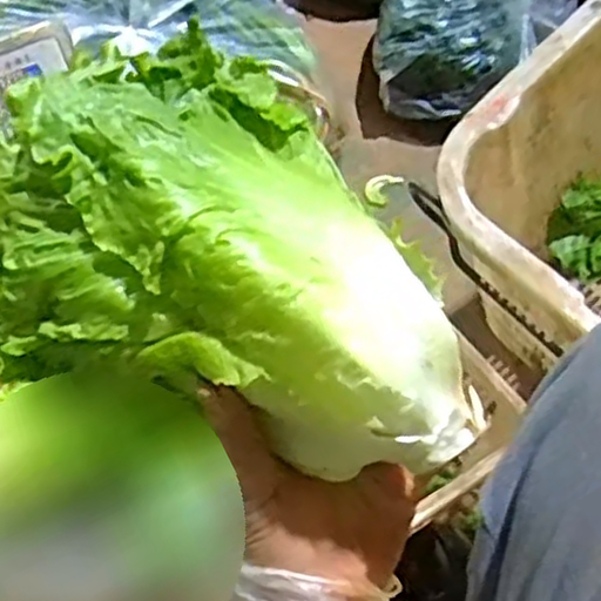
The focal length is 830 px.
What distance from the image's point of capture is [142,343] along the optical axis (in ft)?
1.031

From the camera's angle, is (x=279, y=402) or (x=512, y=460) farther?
(x=512, y=460)

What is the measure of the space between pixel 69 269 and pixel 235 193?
0.070 metres

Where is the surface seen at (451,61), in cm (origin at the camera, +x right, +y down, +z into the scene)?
(19.4, -30.7, 109.0)

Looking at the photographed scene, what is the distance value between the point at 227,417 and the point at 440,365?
82 millimetres

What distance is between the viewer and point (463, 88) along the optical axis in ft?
3.612

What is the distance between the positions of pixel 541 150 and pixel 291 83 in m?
0.296

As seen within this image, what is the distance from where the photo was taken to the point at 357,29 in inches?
49.26

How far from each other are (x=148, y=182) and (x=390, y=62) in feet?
2.948

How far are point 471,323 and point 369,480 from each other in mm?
661

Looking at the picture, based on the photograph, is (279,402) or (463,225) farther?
(463,225)

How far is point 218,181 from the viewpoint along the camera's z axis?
0.319 meters

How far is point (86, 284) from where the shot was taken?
1.040 feet

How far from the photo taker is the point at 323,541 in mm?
335

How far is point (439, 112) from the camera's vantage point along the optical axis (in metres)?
1.117

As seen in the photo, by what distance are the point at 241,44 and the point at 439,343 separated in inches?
31.25

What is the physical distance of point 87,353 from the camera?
0.322 m

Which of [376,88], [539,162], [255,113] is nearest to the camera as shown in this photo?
[255,113]

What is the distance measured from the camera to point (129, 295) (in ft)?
1.024

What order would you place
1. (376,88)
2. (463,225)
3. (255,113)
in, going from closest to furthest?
(255,113) → (463,225) → (376,88)

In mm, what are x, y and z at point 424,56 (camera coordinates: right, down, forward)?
(160, -316, 1100)

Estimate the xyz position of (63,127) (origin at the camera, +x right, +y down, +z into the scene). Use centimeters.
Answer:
(-9.1, -6.7, 32.0)

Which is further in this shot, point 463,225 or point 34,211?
point 463,225
